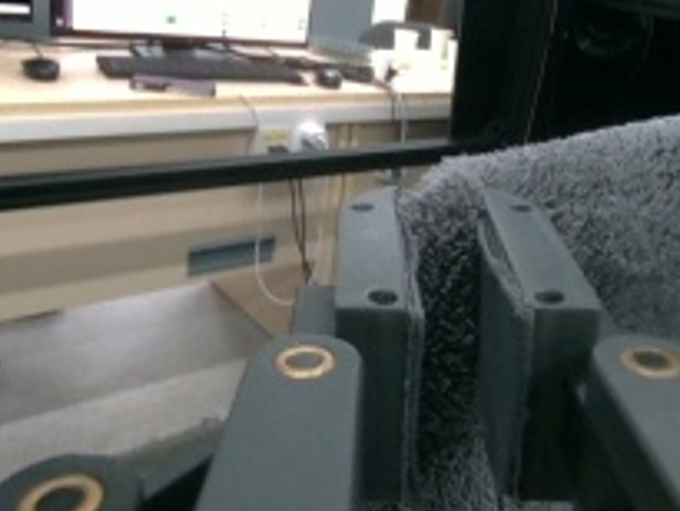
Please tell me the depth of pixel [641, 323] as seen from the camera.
0.16 meters.
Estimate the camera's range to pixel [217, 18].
1.70 meters.
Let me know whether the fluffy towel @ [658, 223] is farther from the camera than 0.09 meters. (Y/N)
Y.
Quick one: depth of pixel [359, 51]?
2.00 meters.
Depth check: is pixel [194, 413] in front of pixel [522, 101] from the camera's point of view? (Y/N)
N.
